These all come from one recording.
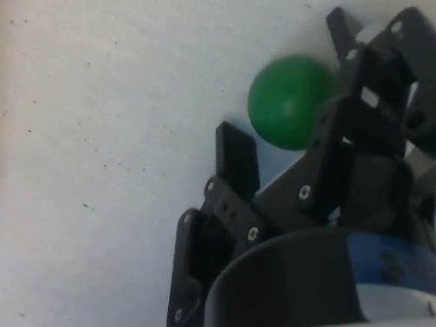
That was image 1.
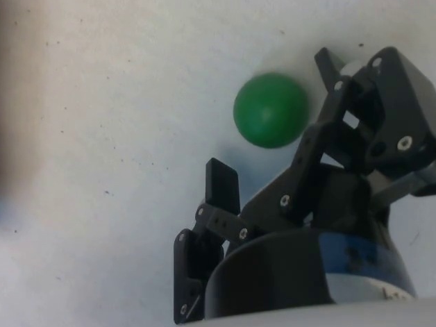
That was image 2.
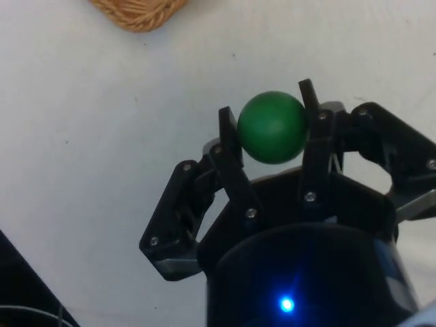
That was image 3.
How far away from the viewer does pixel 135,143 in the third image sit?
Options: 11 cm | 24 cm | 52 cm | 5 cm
52 cm
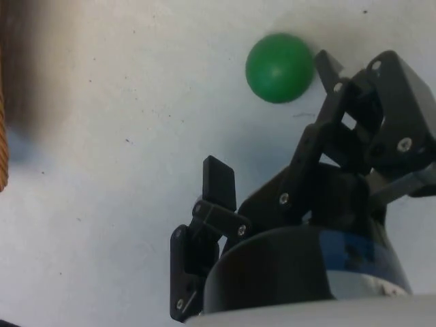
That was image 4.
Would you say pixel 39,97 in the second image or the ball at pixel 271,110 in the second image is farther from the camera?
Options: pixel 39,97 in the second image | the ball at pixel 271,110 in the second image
pixel 39,97 in the second image
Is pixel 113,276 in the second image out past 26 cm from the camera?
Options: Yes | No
Yes
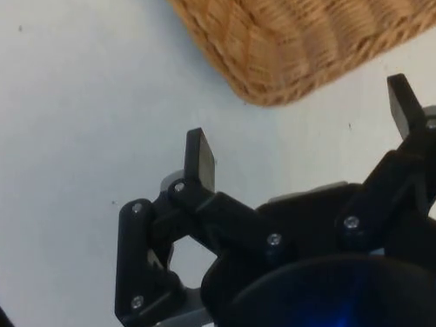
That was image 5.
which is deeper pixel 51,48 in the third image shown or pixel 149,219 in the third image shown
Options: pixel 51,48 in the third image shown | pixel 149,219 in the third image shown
pixel 149,219 in the third image shown
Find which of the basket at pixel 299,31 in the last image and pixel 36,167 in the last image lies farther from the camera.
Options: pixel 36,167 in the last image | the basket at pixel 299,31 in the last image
pixel 36,167 in the last image
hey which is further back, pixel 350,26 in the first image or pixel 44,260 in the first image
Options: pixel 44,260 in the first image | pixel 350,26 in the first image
pixel 44,260 in the first image
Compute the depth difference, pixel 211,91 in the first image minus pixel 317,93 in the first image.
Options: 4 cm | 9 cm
4 cm
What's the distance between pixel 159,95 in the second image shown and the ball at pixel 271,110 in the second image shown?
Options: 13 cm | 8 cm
8 cm
